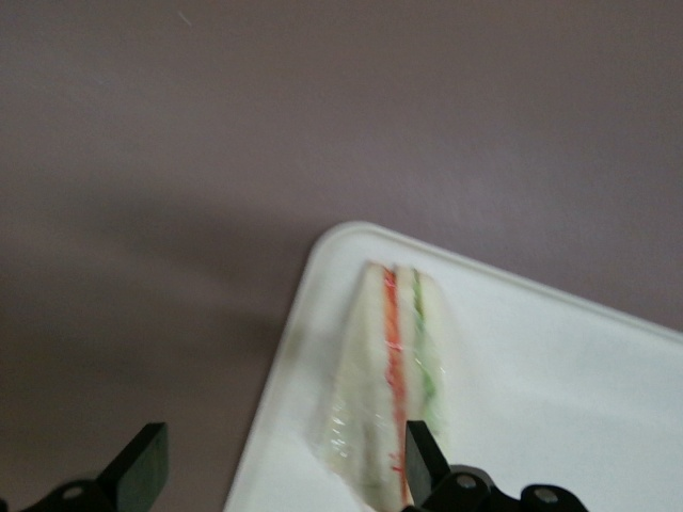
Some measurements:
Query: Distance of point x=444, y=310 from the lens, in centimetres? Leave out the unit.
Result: 29.1
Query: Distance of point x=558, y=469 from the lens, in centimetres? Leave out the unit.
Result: 30.3
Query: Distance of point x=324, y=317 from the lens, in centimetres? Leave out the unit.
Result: 29.2
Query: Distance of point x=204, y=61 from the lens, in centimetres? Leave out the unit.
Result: 27.7
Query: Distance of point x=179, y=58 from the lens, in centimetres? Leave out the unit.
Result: 27.7
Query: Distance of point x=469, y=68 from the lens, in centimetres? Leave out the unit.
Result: 27.5
